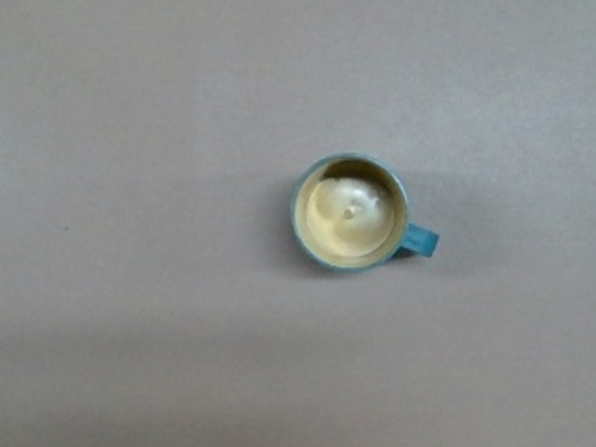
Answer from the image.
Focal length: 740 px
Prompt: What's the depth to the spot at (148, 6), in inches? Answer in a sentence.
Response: I'd estimate 24.4 inches.

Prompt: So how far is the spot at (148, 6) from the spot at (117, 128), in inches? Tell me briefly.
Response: Around 3.9 inches.

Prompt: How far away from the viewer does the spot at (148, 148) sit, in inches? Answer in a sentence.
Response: The camera is 24.5 inches from the spot at (148, 148).

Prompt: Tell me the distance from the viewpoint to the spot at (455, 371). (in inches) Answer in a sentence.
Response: I'd estimate 23.7 inches.

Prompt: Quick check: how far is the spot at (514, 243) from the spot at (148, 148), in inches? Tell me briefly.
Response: Straight line: 12.2 inches.

